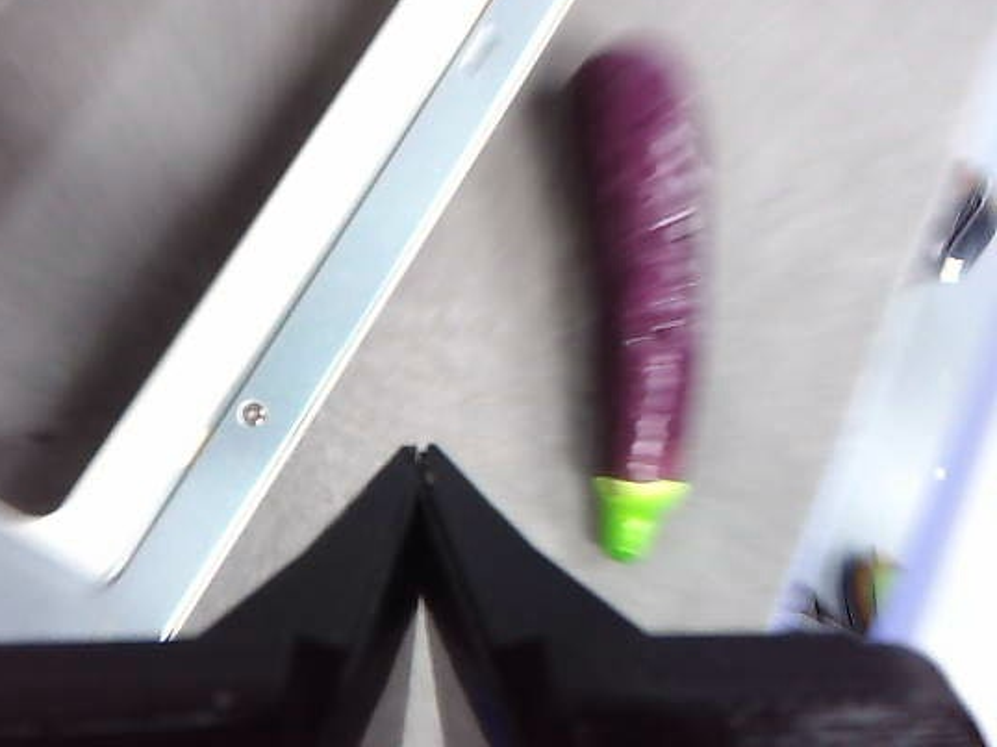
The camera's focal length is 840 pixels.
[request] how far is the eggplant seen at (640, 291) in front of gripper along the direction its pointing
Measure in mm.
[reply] ~154 mm
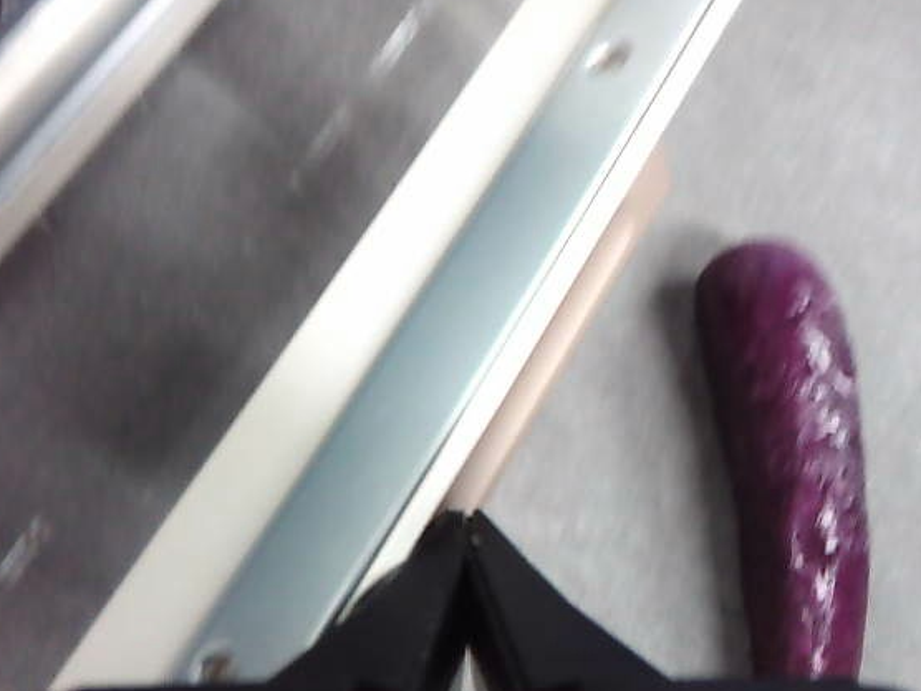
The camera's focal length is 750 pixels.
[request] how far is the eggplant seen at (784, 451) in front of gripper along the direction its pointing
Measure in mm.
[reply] ~96 mm
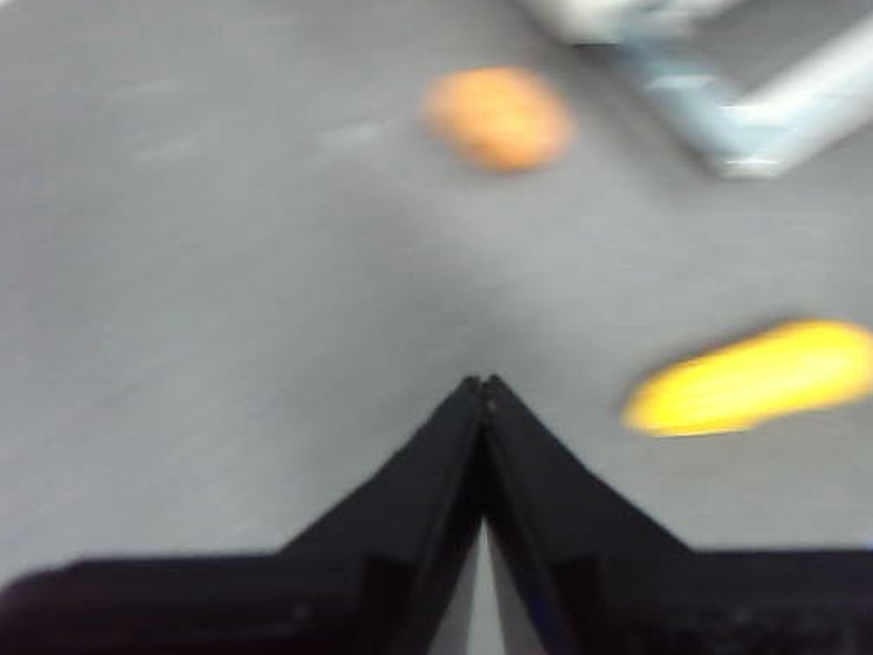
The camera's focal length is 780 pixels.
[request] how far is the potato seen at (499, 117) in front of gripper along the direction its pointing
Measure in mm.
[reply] ~421 mm
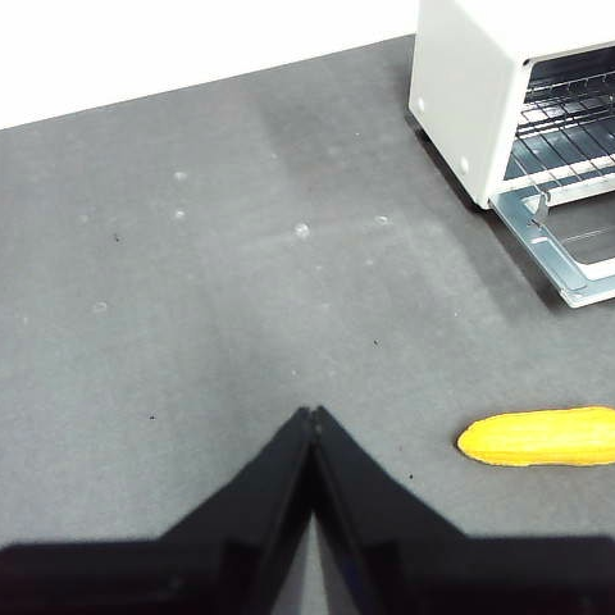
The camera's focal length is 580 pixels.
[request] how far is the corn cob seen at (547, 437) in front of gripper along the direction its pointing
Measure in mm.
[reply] ~283 mm
